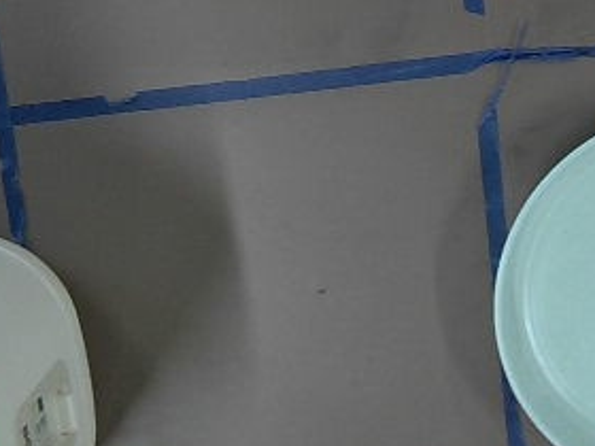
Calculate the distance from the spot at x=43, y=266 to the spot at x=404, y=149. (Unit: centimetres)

approximately 18.9 cm

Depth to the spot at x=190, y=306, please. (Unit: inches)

approximately 20.7 in

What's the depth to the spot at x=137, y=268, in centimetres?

approximately 52.4 cm

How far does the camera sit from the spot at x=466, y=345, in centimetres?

approximately 51.8 cm

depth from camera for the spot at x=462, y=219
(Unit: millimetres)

approximately 502 mm

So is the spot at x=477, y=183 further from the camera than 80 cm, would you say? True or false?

false

